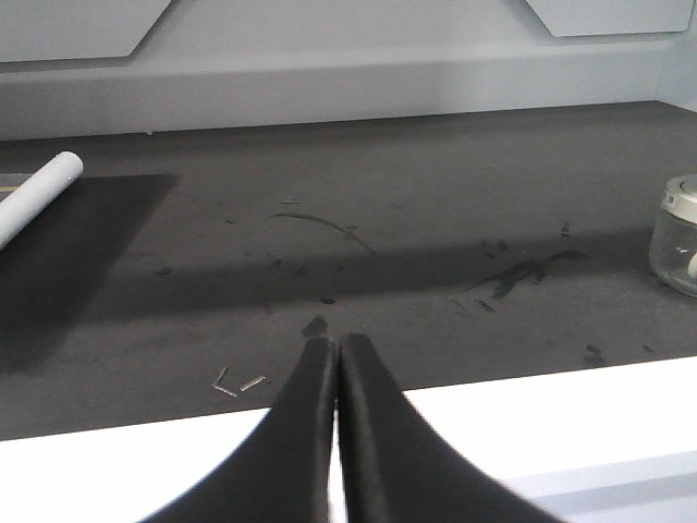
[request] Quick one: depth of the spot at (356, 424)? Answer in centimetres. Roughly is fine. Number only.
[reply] 8
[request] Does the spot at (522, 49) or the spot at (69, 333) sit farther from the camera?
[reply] spot at (522, 49)
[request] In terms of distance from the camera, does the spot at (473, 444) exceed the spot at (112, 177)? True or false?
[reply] false
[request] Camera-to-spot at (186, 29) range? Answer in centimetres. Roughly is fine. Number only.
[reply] 89
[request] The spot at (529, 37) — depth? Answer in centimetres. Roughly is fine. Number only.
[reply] 97
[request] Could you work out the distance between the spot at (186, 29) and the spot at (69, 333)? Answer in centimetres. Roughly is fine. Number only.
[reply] 63
